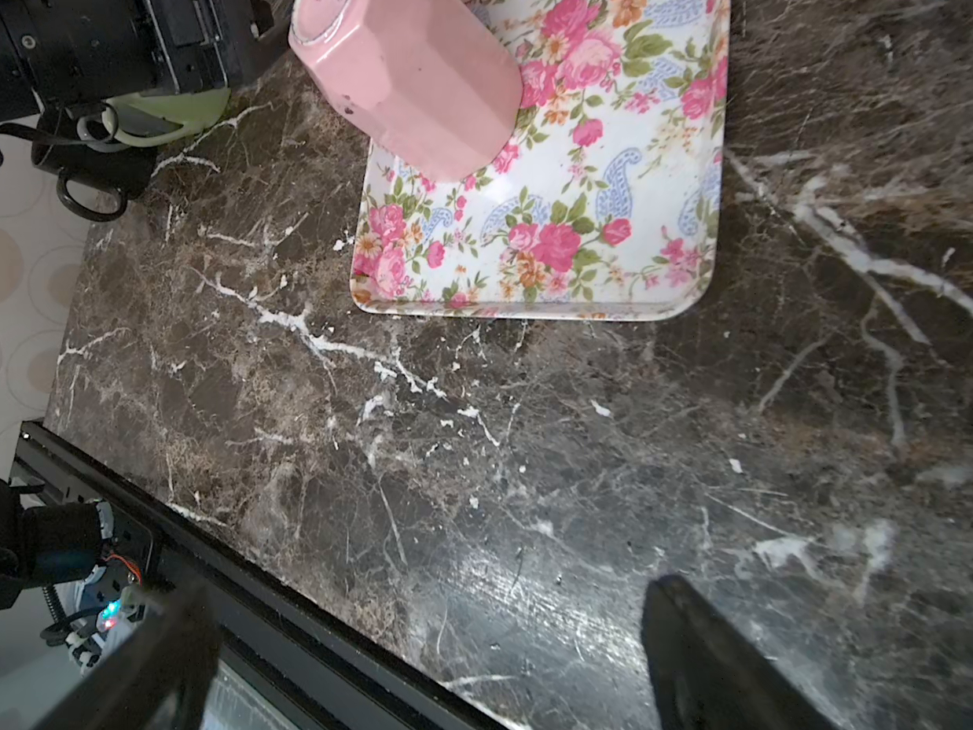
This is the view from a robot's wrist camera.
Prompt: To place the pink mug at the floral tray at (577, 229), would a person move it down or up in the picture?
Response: Down

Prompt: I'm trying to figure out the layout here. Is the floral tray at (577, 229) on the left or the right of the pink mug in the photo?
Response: Right

